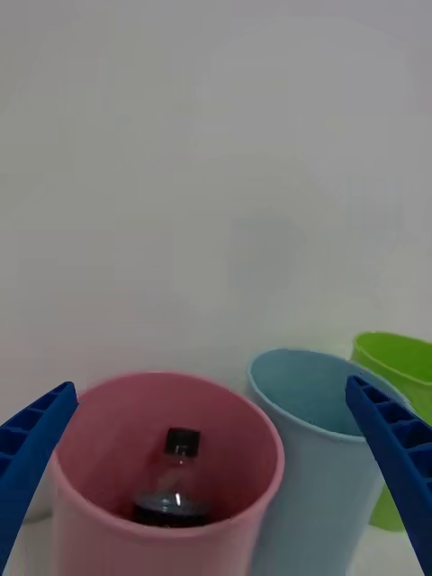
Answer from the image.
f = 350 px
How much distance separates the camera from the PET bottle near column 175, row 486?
Close to 351mm.

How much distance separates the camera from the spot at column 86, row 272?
Close to 337mm.

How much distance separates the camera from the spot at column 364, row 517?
Close to 339mm.

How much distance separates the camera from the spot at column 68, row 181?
Close to 306mm.

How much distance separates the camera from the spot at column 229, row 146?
Close to 370mm.

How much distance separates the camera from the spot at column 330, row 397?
Close to 431mm.

